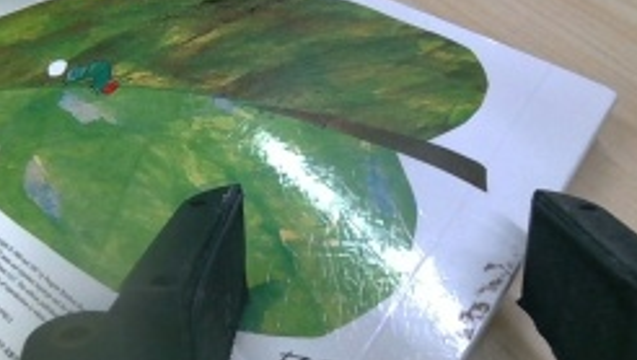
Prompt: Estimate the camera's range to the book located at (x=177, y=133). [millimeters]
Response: 118 millimeters, roughly.

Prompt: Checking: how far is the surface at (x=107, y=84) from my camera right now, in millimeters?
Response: The surface at (x=107, y=84) sits about 135 millimeters away.

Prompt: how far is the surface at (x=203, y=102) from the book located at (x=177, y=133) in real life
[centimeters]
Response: ~1.0 centimeters

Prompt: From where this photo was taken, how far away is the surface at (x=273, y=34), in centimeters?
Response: Close to 14.1 centimeters.

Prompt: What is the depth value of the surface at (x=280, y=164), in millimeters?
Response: The depth is 107 millimeters.

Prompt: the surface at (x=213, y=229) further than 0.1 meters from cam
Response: no

